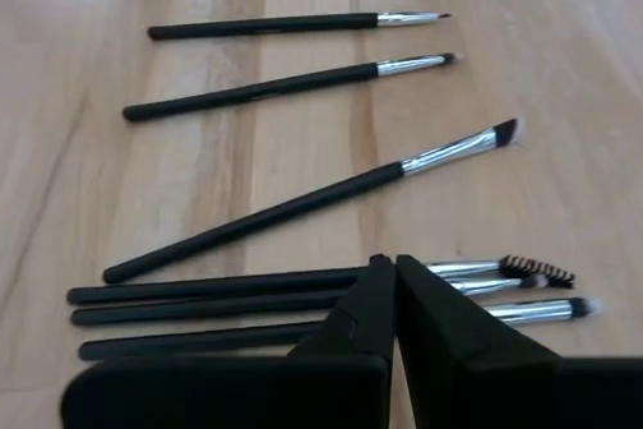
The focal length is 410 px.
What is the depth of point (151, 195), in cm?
14.2
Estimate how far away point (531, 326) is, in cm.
12.2
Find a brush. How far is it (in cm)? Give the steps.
Location: (499, 135)
Opposite edges: (103, 277), (520, 128)
Apparent size = √((520 - 103)² + (277 - 128)²) = 443 px
Physical size ≈ 15.6 cm
Depth = focal length · physical size / apparent size = 410 · 15.6 / 443 = 14.4 cm
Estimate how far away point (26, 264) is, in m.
0.128
